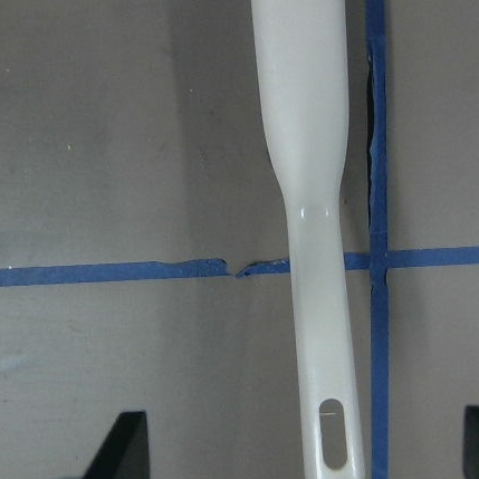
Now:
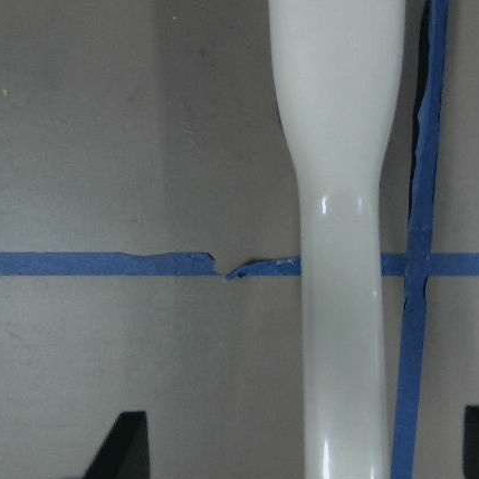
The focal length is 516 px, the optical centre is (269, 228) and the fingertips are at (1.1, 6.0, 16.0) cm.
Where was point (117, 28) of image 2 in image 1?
[150, 99]
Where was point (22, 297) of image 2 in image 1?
[81, 299]
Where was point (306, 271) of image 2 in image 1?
[293, 269]
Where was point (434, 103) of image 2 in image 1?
[381, 141]
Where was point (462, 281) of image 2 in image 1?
[413, 271]
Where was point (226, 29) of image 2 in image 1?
[228, 97]
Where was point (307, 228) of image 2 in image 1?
[293, 231]
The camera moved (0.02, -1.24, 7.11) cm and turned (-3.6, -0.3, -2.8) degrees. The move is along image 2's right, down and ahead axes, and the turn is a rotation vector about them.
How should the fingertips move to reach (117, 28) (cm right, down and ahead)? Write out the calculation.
In image 1: (150, 99)
Lens distortion: small
Corrected for the turn = (150, 99) rotated by (3.6, 0.3, 2.8) degrees = (158, 58)
Shift in x = 158 - 117 = 41 px
Pixels from centre = 158 - 269 = -111 px
Depth = (focal length * move right - pixels from centre * move ahead) / shift = (516 * 0.02 - (-111) * 7.11) / 41 = (10.32 - (-789.21)) / 41 = 799.53 / 41 = 19.5 cm
Right of the camera = (x - centre x) * depth / focal length = (117 - 269) * 19.5 / 516 = -5.7 cm
Down from the camera = (y - centre y) * depth / focal length = (28 - 228) * 19.5 / 516 = -7.6 cm
Offset = (right, down, depth) - fingertips = (-5.7, -7.6, 19.5) - (1.1, 6.0, 16.0) = (-6.8, -13.6, 3.5) cm
Between the fingers? no
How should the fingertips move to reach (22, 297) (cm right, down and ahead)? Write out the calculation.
In image 1: (81, 299)
Lens distortion: small
Corrected for the turn = (81, 299) rotated by (3.6, 0.3, 2.8) degrees = (83, 257)
Shift in x = 83 - 22 = 61 px
Pixels from centre = 83 - 269 = -186 px
Depth = (focal length * move right - pixels from centre * move ahead) / shift = (516 * 0.02 - (-186) * 7.11) / 61 = (10.32 - (-1322.46)) / 61 = 1332.78 / 61 = 21.8 cm
Right of the camera = (x - centre x) * depth / focal length = (22 - 269) * 21.8 / 516 = -10.4 cm
Down from the camera = (y - centre y) * depth / focal length = (297 - 228) * 21.8 / 516 = 2.9 cm
Offset = (right, down, depth) - fingertips = (-10.4, 2.9, 21.8) - (1.1, 6.0, 16.0) = (-11.5, -3.1, 5.8) cm
Between the fingers? no
